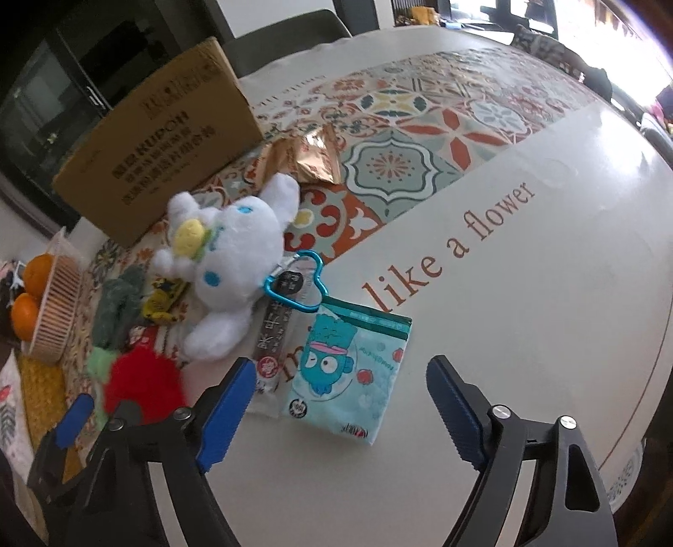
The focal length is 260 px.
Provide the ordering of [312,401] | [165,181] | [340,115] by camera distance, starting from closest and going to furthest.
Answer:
[312,401], [165,181], [340,115]

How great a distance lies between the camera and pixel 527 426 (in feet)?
0.19

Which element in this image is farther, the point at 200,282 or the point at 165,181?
the point at 165,181

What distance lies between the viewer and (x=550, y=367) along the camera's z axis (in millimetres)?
124

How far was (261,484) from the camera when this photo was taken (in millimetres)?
133

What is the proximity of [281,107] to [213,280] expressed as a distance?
0.30 metres

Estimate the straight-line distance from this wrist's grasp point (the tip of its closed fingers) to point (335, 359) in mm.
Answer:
4

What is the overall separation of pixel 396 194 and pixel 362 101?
0.18 meters

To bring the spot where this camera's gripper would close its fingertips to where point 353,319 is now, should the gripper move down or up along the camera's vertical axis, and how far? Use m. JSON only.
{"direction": "up", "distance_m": 0.020}

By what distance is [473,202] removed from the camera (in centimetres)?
18.1

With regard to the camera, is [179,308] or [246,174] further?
[246,174]

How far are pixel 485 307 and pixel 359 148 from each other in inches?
7.37

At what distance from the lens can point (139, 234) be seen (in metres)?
0.25

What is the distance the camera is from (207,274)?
0.15 meters

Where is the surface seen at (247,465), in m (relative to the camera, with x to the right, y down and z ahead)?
(-0.064, 0.121, 0.140)

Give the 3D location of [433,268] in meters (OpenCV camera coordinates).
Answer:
(0.063, -0.015, 0.168)

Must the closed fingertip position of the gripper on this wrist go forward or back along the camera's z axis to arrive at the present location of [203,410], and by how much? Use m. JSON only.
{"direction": "back", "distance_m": 0.058}

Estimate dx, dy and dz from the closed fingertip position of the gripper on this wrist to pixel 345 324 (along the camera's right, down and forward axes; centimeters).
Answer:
(0.2, -1.8, 0.8)

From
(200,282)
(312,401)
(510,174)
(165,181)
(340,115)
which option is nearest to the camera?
(312,401)

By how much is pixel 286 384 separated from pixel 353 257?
0.10m

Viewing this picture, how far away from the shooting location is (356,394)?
122mm

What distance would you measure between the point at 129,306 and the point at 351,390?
217mm

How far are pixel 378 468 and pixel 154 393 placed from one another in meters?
0.15

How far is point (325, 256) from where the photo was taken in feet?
0.62

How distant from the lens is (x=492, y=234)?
16.8cm

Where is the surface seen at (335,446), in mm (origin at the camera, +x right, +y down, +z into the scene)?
(-3, 95, 137)

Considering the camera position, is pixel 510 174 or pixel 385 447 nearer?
pixel 385 447
